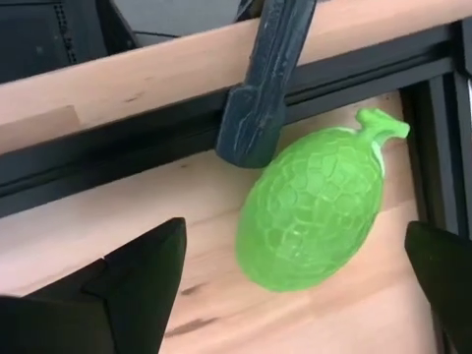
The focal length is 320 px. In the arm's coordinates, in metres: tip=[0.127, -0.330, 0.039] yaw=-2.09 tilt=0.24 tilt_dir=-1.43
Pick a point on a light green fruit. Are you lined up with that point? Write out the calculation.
Light green fruit: pixel (312, 216)
Spot straight below the gripper: (289, 225)
Gap right in the picture ≈ 0.008 m
Gap up in the picture ≈ 0.004 m
Picture right, in the arm's axes = (cos(yaw), sin(yaw)) = (cos(-2.09), sin(-2.09)) = (-0.496, -0.868)
Picture up, in the arm's axes = (-sin(yaw), cos(yaw)) = (0.868, -0.496)
Move = gap right × picture right + gap up × picture up = 0.008 × (-0.496, -0.868) + 0.004 × (0.868, -0.496) = (0.000, -0.009) m
Target = tip + move = (0.127, -0.330) + (0.000, -0.009) = (0.127, -0.339) m
Length of the move = √(0.000² + (-0.009)²) = 0.009 m
Lined up (within 0.02 m)? 0.009 < 0.02, so yes
